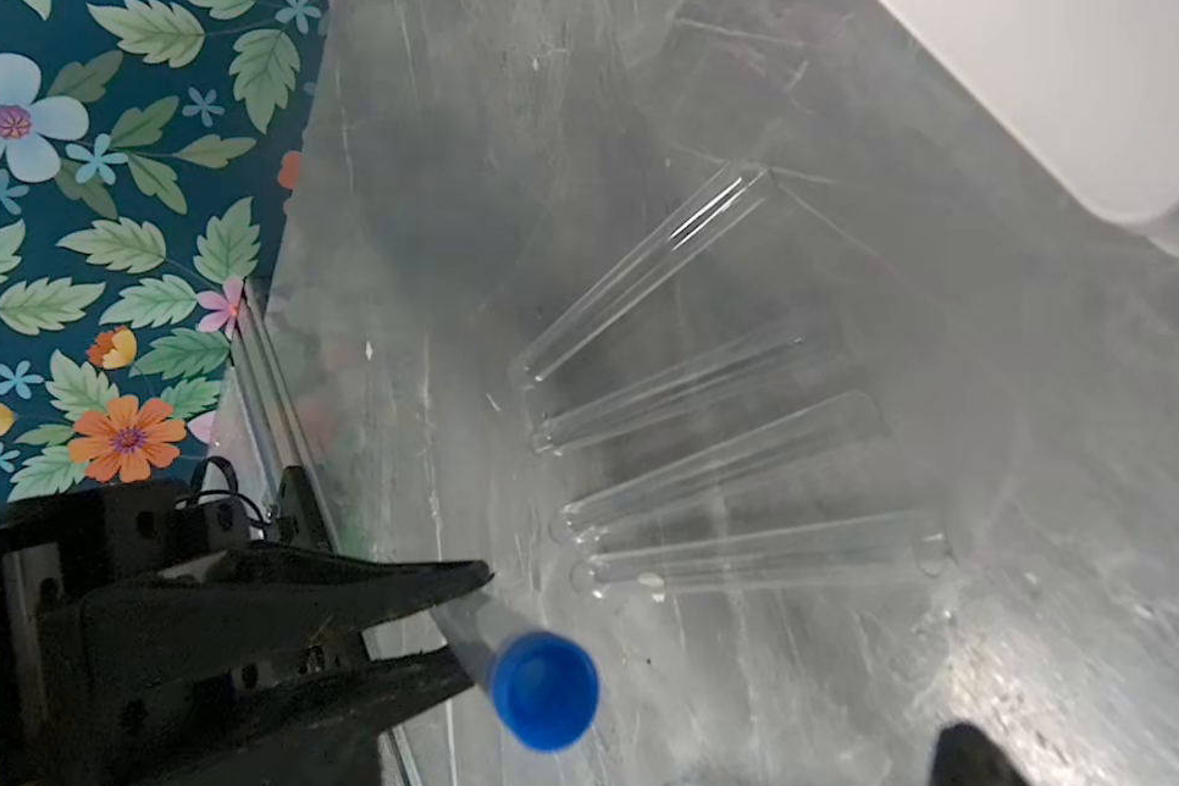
Measure the width of the blue stopper located at 547,676 from the image. Report lengths in centimetres. No need to be exact. Spell it out.
two centimetres
Tell me: the test tube located at 742,188 or the blue stopper located at 547,676, which is nearer the camera?
the blue stopper
